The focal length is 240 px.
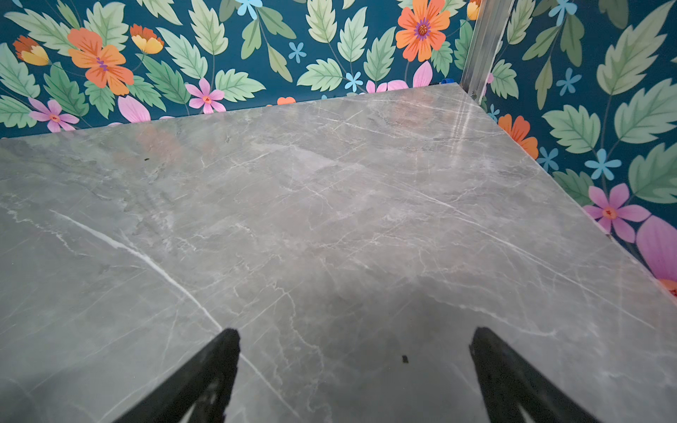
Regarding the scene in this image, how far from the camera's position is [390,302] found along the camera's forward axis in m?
0.18

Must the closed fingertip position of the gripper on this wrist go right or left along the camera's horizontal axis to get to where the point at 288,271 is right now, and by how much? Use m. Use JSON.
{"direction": "left", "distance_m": 0.051}

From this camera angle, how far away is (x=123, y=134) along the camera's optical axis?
1.221ft

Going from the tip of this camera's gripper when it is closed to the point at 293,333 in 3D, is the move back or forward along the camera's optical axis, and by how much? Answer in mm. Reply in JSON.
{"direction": "forward", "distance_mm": 75}

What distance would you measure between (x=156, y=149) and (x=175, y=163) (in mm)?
57

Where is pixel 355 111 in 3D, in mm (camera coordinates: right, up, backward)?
(12, 141, -379)

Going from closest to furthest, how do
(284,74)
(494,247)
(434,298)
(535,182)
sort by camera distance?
(434,298) < (494,247) < (535,182) < (284,74)

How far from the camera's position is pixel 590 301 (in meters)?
0.17

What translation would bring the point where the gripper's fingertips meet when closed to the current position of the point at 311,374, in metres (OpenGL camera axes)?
(-0.025, -0.052, -0.059)

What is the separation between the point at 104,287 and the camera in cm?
20.0

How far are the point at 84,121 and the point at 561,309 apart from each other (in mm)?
665

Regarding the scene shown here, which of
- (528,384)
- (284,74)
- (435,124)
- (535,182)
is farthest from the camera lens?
(284,74)

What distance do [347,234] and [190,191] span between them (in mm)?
191

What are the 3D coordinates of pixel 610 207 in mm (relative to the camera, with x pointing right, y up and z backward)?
(276, -1, -249)

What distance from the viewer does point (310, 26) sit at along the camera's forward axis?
35.9 centimetres

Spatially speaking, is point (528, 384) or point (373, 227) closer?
point (528, 384)

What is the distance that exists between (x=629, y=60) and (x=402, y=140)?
22.5 centimetres

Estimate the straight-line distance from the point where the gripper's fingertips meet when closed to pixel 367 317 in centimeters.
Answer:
8.5

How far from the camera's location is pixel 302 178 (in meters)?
0.28

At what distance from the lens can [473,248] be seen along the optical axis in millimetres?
208

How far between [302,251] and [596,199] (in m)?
0.32

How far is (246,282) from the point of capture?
0.645ft

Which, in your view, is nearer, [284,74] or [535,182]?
[535,182]

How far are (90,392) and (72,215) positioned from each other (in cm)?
19.5

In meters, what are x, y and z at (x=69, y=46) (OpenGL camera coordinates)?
(-0.396, 0.211, -0.336)

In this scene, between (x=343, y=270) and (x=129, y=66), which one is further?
(x=129, y=66)

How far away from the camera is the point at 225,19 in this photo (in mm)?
341
